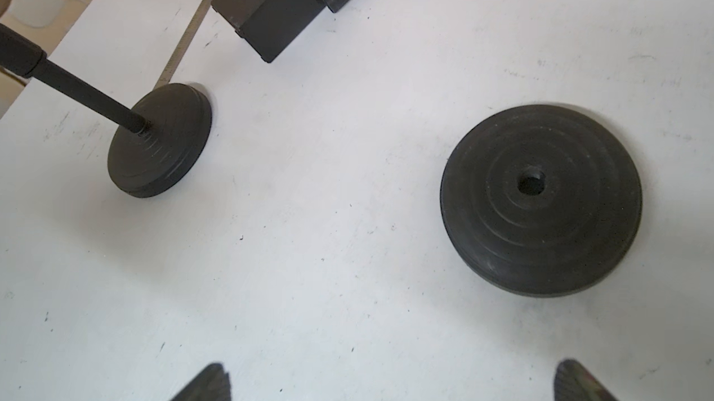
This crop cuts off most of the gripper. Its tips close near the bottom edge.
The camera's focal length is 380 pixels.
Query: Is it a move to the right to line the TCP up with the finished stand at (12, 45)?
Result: Nope.
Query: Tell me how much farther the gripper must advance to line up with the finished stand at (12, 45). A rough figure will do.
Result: About 0.21 m.
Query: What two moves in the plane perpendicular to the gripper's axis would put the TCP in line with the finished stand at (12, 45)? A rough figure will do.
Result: Left by 0.27 m / up by 0.04 m.
